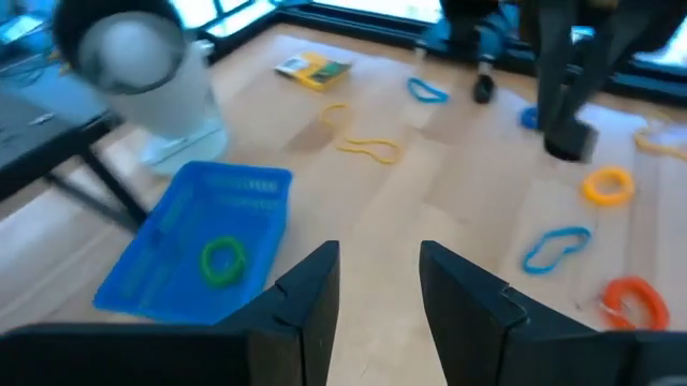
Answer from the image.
Question: Need to know how much deeper the spot at pixel [229, 120] is than the spot at pixel [287, 178]. A rough figure will do.
Answer: 16 centimetres

Question: What's the depth of the spot at pixel [82, 312] in this frame? A rough figure will do.
Answer: 31 centimetres

Question: I want the one farther from the camera, the spot at pixel [590, 262] or the spot at pixel [251, 74].
Answer: The spot at pixel [251, 74]

Question: Tell me how far into the scene the spot at pixel [432, 180] sits, measured from the camera. A rough figure will do.
Answer: 39 centimetres

Question: From where this photo was taken, how far away is the spot at pixel [335, 48]? A rough figure will do.
Answer: 61 centimetres

Question: What's the length of the vector from the spot at pixel [251, 74] to the spot at pixel [287, 178]? A rough figure will do.
Answer: 32 centimetres

Question: Let me check the distance from the spot at pixel [229, 120] to the spot at pixel [335, 48]. A rough figure will do.
Answer: 25 centimetres

Question: How far is it from the spot at pixel [590, 262] over to the spot at pixel [432, 180]? A rough figure will do.
Answer: 17 centimetres

